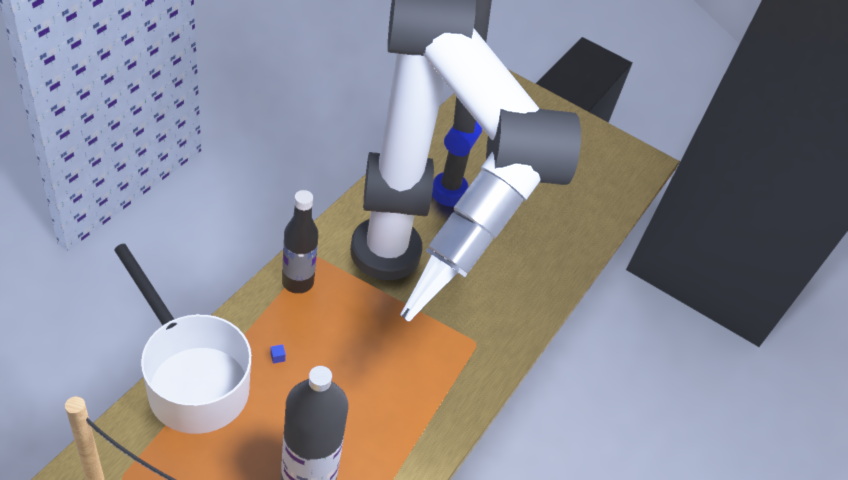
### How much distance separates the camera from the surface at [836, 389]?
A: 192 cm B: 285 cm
B: 285 cm

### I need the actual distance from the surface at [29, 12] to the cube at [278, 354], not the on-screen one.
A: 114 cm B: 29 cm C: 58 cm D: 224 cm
A: 114 cm

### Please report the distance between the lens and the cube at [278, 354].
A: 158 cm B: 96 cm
A: 158 cm

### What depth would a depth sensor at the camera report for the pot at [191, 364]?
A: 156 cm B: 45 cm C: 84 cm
A: 156 cm

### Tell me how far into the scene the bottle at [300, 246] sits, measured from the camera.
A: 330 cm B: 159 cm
B: 159 cm

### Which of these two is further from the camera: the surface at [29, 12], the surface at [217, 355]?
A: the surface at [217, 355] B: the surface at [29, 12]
B: the surface at [29, 12]

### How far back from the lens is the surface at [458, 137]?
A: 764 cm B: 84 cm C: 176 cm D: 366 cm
C: 176 cm

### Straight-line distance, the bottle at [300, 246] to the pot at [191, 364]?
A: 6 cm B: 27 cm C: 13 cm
B: 27 cm

